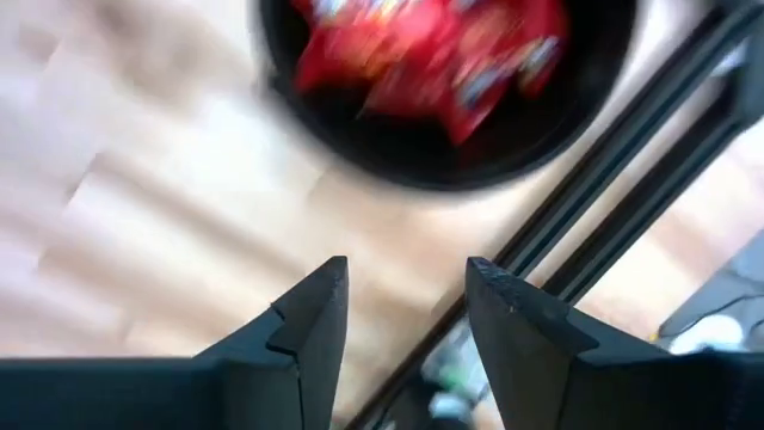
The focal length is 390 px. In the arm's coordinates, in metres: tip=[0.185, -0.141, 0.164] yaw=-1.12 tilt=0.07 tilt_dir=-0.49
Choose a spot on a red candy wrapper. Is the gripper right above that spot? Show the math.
Red candy wrapper: at (438, 53)
Where the gripper would land: (382, 162)
Offset right in the image ≈ 0.022 m
Offset up in the image ≈ 0.066 m
Image right, in the arm's axes = (cos(yaw), sin(yaw)) = (cos(-1.12), sin(-1.12)) = (0.436, -0.900)
Image up, in the arm's axes = (-sin(yaw), cos(yaw)) = (0.900, 0.436)
Move = offset right * image right + offset up * image up = 0.022 * (0.436, -0.900) + 0.066 * (0.900, 0.436) = (0.069, 0.009) m
New position = tip + move = (0.185, -0.141) + (0.069, 0.009) = (0.254, -0.132) m
Length of the move = sqrt(0.069^2 + 0.009^2) = 0.070 m
Lined up (within 0.02 m)? 0.070 >= 0.02, so no
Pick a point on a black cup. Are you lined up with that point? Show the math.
Black cup: at (401, 149)
Where the gripper would land: (382, 162)
Offset right in the image ≈ 0.004 m
Offset up in the image ≈ 0.022 m
Image right, in the arm's axes = (cos(yaw), sin(yaw)) = (cos(-1.12), sin(-1.12)) = (0.436, -0.900)
Image up, in the arm's axes = (-sin(yaw), cos(yaw)) = (0.900, 0.436)
Move = offset right * image right + offset up * image up = 0.004 * (0.436, -0.900) + 0.022 * (0.900, 0.436) = (0.022, 0.006) m
New position = tip + move = (0.185, -0.141) + (0.022, 0.006) = (0.207, -0.135) m
Length of the move = sqrt(0.022^2 + 0.006^2) = 0.023 m
Lined up (within 0.02 m)? 0.023 >= 0.02, so no
